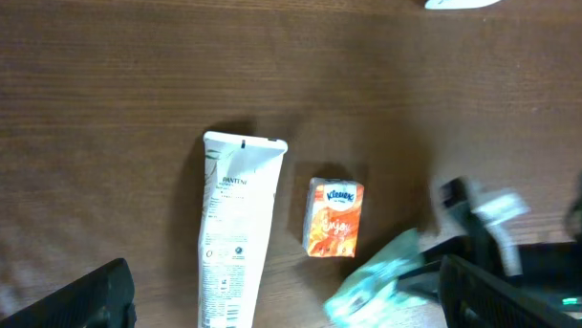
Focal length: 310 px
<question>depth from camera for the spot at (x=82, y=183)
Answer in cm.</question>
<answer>26.2 cm</answer>
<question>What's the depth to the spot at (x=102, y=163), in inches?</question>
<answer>10.4 in</answer>
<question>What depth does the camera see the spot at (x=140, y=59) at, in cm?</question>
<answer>25.7 cm</answer>
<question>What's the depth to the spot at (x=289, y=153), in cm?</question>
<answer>30.6 cm</answer>
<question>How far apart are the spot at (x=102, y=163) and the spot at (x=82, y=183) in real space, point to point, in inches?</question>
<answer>0.9 in</answer>
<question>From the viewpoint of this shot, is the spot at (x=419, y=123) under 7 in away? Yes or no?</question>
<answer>no</answer>
